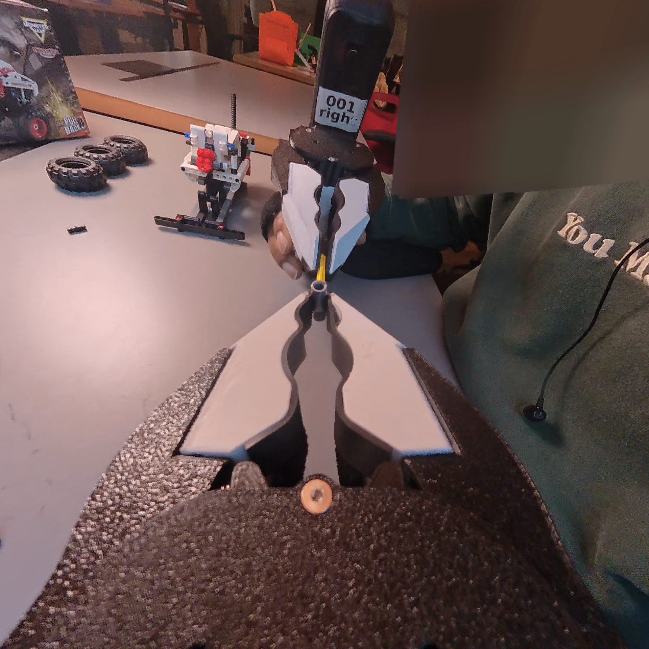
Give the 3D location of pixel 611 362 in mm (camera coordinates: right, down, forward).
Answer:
(178, 23, 169)

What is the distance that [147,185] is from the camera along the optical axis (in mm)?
389

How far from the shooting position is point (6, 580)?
12.1 centimetres

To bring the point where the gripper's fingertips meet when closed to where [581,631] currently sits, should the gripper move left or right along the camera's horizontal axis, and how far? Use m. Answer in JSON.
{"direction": "right", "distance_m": 0.038}

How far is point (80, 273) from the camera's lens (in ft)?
0.821

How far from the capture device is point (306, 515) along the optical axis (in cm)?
5.0

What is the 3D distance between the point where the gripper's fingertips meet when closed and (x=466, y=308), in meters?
0.209

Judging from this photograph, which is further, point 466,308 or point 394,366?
point 466,308

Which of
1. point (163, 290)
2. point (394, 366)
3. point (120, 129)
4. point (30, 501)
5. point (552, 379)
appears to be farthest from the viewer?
point (120, 129)

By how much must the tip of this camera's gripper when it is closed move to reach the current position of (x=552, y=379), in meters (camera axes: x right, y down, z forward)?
(0.166, 0.054, 0.046)

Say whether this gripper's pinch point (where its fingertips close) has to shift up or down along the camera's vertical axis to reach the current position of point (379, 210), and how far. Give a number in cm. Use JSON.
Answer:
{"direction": "up", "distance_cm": 12.5}

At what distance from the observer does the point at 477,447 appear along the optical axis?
0.065m

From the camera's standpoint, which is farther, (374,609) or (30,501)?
(30,501)

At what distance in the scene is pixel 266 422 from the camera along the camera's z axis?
0.231ft

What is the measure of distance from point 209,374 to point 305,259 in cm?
10.4

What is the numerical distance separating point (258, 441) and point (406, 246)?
0.374 m

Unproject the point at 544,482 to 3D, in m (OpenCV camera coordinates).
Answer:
(0.156, 0.112, 0.192)

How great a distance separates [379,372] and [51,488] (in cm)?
18.7

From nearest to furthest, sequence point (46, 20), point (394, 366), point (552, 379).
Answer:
point (394, 366) → point (552, 379) → point (46, 20)

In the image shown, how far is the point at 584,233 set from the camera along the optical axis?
0.623 feet

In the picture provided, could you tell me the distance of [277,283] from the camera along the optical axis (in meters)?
0.304

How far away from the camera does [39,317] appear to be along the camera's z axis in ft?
0.695

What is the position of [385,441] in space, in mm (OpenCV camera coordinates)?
(15, 29, 66)

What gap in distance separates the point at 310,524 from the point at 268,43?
333.5 cm
